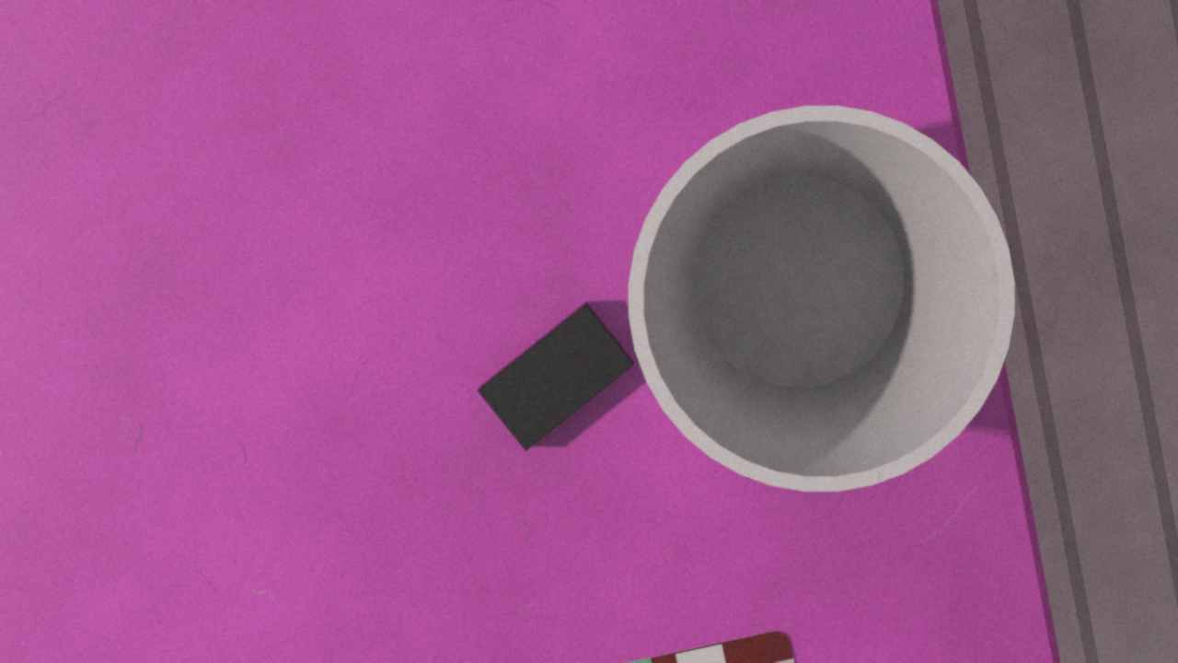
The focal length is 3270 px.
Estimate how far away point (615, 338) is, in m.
0.740
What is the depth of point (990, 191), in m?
1.384
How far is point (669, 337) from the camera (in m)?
0.683
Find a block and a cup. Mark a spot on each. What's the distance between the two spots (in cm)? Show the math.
Block: pixel (556, 376), depth ≈ 73.0 cm
Cup: pixel (821, 298), depth ≈ 73.6 cm
Offset in the image plane ≈ 6.2 cm
Depth offset = 73.6 − 73.0 = 0.6 cm
Straight-line distance = √(offset in the image plane² + depth offset²) = √(6.2² + 0.6²) = 6.2 cm
